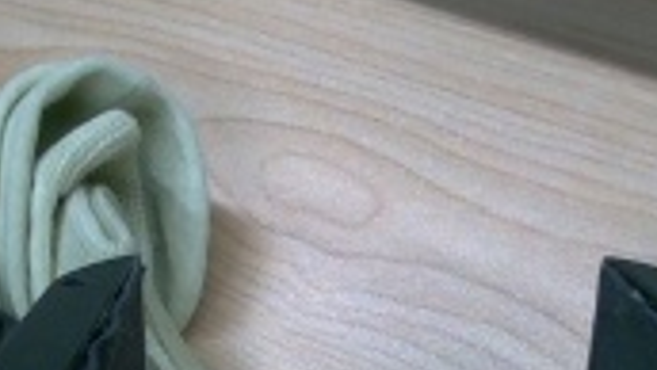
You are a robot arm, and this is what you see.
What is the depth value of the cloth at (78, 188)?
118 mm
What's the distance to pixel (21, 40) from the camera position?
189 mm
Give me the range from the camera to pixel (242, 74).
171 mm
is the camera less than 300 mm away from pixel (124, 51)
Write 1 for yes and 0 for no.
1
Distance of pixel (250, 299) from the lens?
148 mm
